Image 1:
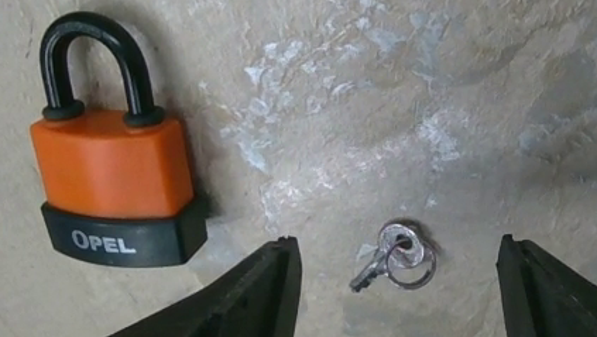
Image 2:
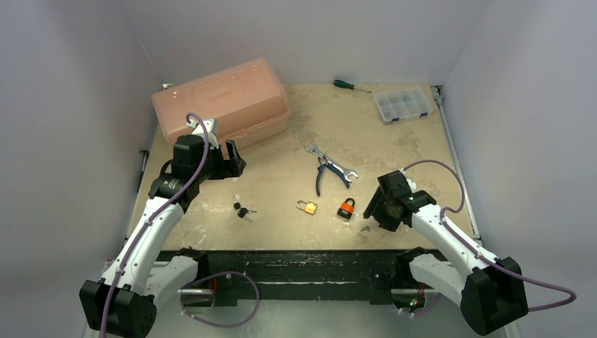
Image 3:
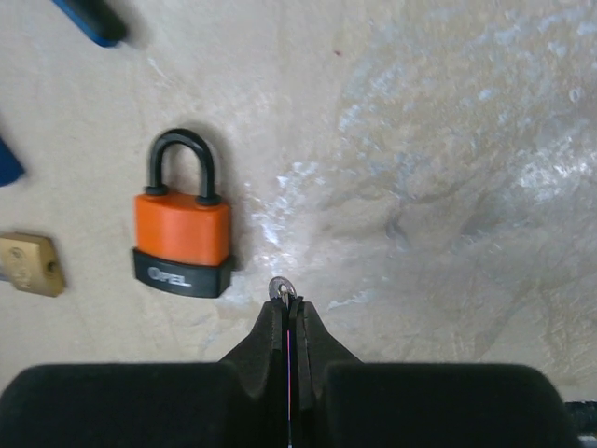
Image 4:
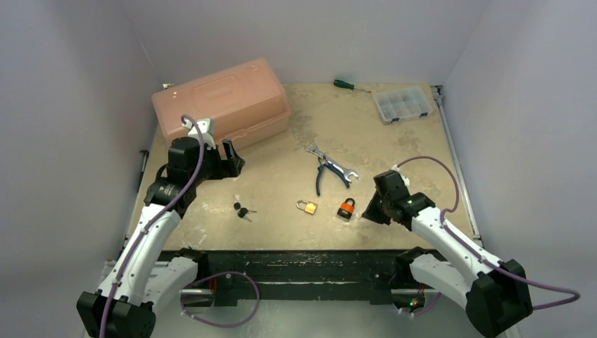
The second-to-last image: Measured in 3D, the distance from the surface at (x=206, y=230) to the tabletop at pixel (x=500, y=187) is 12 cm.
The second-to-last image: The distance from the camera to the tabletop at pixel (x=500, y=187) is 15 cm.
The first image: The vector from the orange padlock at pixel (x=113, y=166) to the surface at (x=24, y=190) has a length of 7 cm.
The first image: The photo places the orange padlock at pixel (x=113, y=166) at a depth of 18 cm.
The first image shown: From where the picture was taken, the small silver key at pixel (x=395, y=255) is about 19 cm away.
